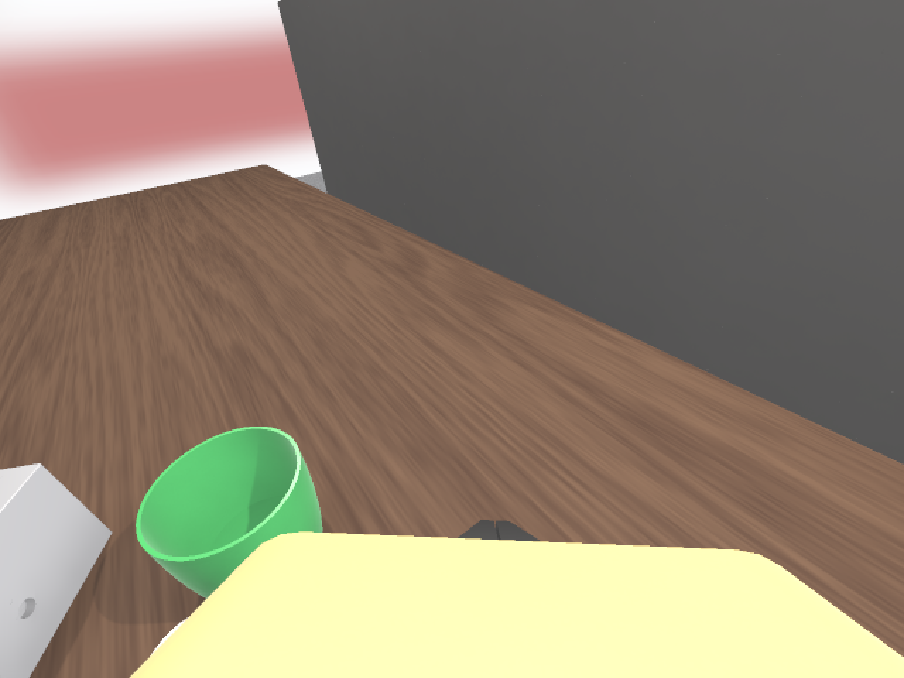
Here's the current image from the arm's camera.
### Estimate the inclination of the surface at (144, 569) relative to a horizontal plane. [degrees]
0

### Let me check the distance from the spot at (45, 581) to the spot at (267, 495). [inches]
4

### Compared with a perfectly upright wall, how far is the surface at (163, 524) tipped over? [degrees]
2

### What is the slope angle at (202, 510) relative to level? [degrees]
84

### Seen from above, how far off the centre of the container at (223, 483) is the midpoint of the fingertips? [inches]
6

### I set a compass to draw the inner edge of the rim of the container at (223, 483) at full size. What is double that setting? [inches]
3

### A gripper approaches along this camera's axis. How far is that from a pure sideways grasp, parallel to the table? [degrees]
35

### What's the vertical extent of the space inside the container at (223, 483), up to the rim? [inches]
2

